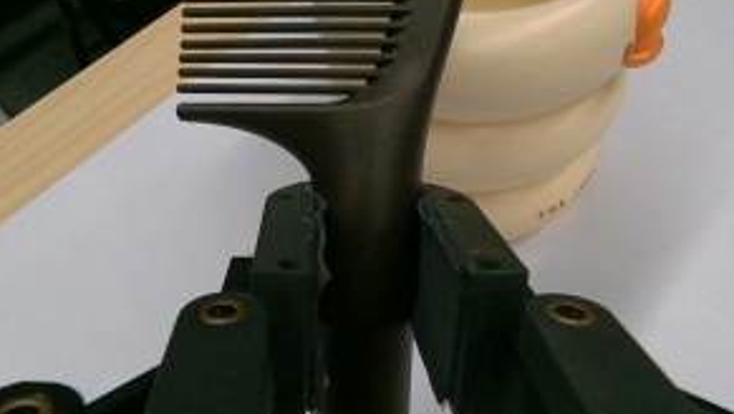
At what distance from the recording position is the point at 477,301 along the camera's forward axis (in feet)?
0.26

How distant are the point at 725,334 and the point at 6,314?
271 mm

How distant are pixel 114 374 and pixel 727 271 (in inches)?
8.89

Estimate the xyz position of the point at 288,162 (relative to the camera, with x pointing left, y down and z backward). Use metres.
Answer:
(0.037, -0.020, -0.254)

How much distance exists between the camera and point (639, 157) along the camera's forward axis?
236 mm

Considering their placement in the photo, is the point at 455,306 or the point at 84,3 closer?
the point at 455,306

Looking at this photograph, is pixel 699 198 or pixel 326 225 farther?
pixel 699 198

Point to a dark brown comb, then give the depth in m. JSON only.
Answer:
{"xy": [367, 127], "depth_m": 0.096}

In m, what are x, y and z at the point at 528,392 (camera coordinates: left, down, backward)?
(-0.021, 0.025, -0.074)

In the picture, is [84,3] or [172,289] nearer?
[172,289]

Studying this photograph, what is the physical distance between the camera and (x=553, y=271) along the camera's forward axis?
20.7 centimetres

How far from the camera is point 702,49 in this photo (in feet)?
0.90

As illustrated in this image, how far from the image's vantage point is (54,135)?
1.024 ft

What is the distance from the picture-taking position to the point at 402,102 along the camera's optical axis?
0.318ft

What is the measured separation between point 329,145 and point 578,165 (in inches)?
5.07

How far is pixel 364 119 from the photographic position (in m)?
0.10

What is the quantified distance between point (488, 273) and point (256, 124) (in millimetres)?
48

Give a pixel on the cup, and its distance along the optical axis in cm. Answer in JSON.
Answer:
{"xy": [551, 79], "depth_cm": 14.8}

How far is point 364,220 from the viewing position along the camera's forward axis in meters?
0.10
